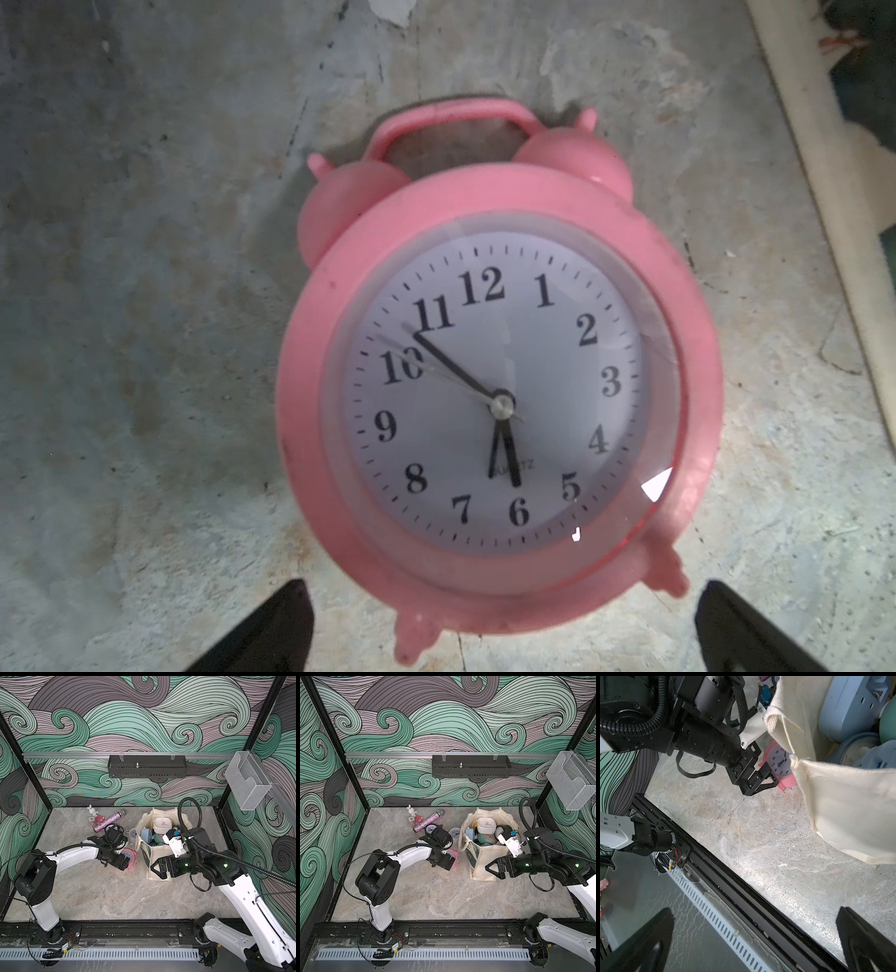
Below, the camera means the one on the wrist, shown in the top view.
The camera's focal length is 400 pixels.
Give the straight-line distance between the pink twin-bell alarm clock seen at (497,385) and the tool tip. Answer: About 4.6 centimeters
